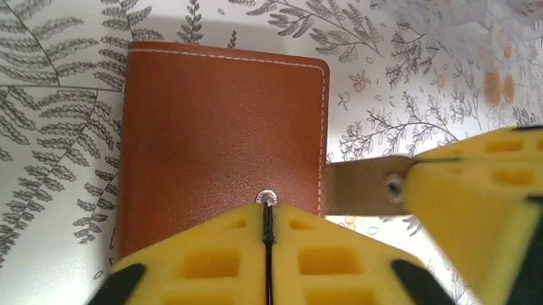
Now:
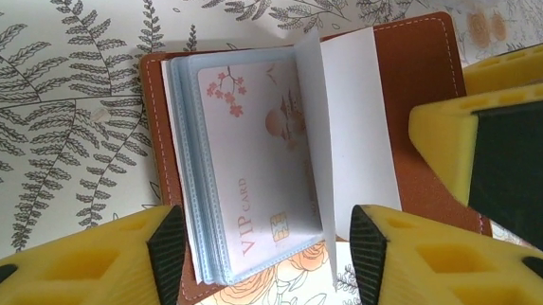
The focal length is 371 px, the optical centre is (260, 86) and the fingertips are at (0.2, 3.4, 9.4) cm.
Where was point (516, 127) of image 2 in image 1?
out of view
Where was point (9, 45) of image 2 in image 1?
[36, 15]
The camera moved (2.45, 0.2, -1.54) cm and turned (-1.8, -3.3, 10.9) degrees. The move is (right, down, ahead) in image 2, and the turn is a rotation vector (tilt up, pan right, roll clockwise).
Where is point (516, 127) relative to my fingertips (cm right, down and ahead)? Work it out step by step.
Match in image 1: out of view, so can't triangulate
Estimated depth ≈ 11.6 cm
Right of the camera = (x − centre x) × depth / focal length = (516 − 260) × 11.6 / 371 = 8.0 cm
Down from the camera = (y − centre y) × depth / focal length = (127 − 86) × 11.6 / 371 = 1.3 cm
From the fingertips = (right, down, depth) − fingertips = (8.0, 1.3, 11.6) − (0.2, 3.4, 9.4) = (7.8, -2.1, 2.2) cm
Between the fingers? no
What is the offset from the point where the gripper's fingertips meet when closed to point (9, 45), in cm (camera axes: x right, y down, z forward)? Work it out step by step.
Match in image 1: (36, 15)
Lens distortion: small
With the camera's turn undone = (36, 15) rotated by (1.8, 3.3, -10.9) degrees = (53, 46)
Disparity in x = 53 − 9 = 44 px
Pixels from centre = 53 − 260 = -207 px
Depth = (focal length × move right − pixels from centre × move ahead) / disparity = (371 × 2.45 − (-207) × (-1.54)) / 44 = (908.95 − 318.78) / 44 = 590.17 / 44 = 13.4 cm
Right of the camera = (x − centre x) × depth / focal length = (9 − 260) × 13.4 / 371 = -9.1 cm
Down from the camera = (y − centre y) × depth / focal length = (45 − 86) × 13.4 / 371 = -1.5 cm
From the fingertips = (right, down, depth) − fingertips = (-9.1, -1.5, 13.4) − (0.2, 3.4, 9.4) = (-9.3, -4.9, 4.0) cm
Between the fingers? no
